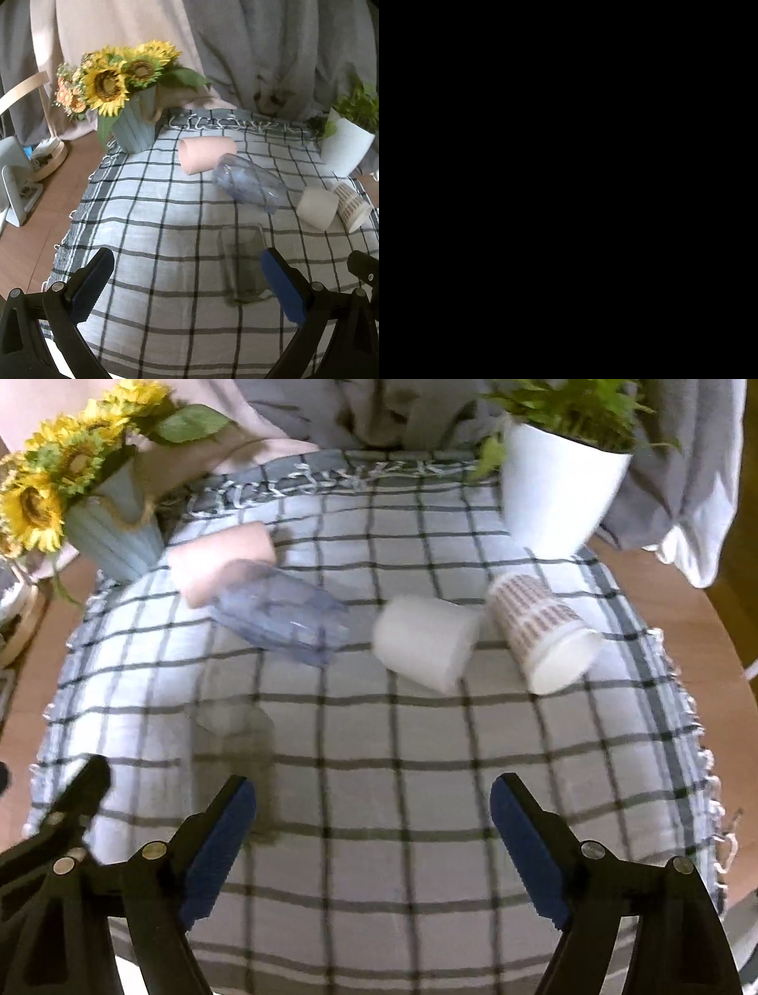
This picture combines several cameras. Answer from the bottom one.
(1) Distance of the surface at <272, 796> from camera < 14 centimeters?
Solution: No.
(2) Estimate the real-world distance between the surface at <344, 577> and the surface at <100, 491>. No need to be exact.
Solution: I get 31 centimeters.
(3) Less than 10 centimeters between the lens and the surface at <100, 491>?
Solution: No.
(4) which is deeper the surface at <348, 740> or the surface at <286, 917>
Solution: The surface at <348, 740> sits farther back.
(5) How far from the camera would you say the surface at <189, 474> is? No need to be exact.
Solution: It's 41 centimeters away.
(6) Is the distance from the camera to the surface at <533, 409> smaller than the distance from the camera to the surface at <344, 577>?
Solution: Yes.
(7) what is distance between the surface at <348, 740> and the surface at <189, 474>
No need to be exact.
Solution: About 48 centimeters.
